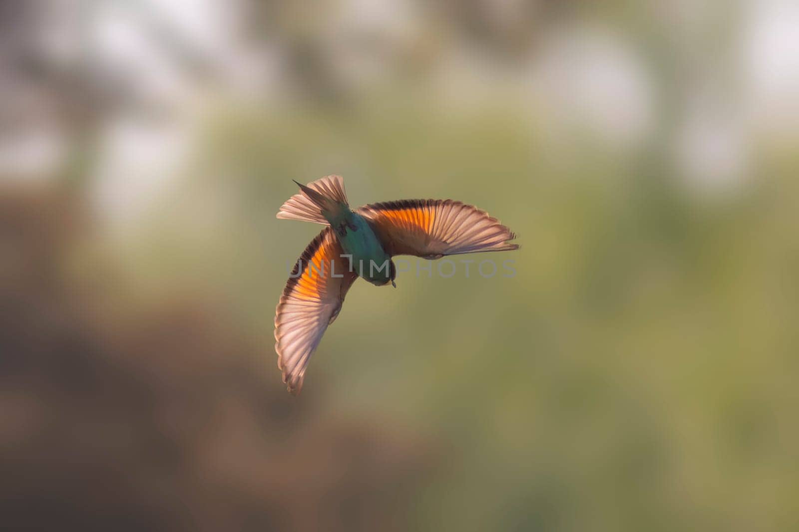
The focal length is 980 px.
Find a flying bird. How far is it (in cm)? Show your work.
Position in the image: (363, 257)
Opposite edges: (275, 312), (459, 202)
Span in the image = √((459 - 275)² + (312 - 202)²) = 214 px
Physical span ≈ 26.5 cm
Distance = focal length · physical span / span in the image = 980 · 26.5 / 214 = 121.4 cm
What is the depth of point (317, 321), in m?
1.242
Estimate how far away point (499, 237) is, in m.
1.170
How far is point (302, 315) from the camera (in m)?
1.246
